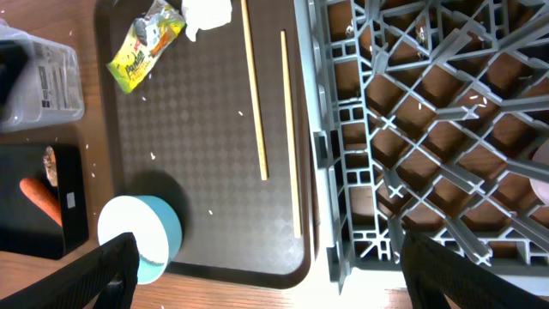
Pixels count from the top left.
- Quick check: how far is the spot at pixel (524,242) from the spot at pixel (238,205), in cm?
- Approximately 29.4 cm
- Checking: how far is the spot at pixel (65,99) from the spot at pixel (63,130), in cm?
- Approximately 8.1 cm
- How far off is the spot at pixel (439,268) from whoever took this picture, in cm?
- Approximately 7.9 cm
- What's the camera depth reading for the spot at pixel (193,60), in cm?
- Approximately 35.8 cm
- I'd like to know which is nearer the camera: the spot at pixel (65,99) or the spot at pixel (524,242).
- The spot at pixel (524,242)
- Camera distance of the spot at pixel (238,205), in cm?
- Approximately 35.9 cm
